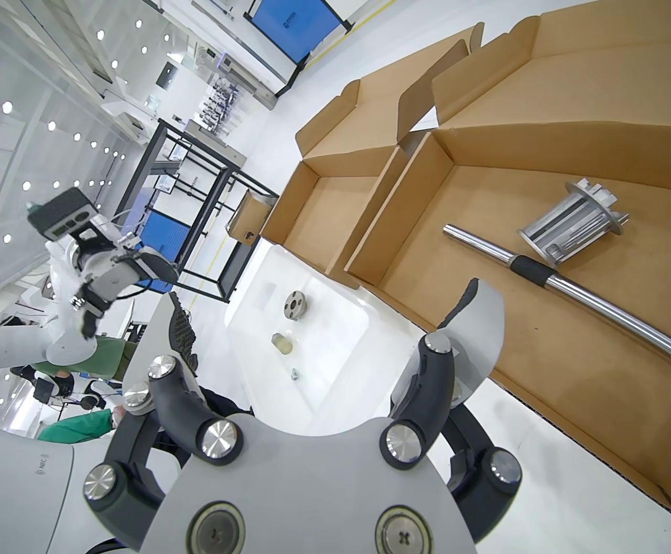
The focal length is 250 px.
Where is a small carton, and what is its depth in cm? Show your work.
Location: (250, 217)
Endpoints: (237, 240), (262, 194)
Size in the image = sqrt((262 - 237)**2 + (240 - 194)**2) = 52 px
True size ~ 31.3 cm
Depth = focal length * true size / size in the image = 250 * 31.3 / 52 = 150.5 cm
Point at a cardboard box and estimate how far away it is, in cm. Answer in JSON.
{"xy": [336, 209], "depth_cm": 52.2}
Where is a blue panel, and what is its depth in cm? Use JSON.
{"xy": [292, 18], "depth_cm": 317.6}
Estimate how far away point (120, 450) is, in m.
0.07
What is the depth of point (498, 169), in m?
0.28
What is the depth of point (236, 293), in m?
0.77
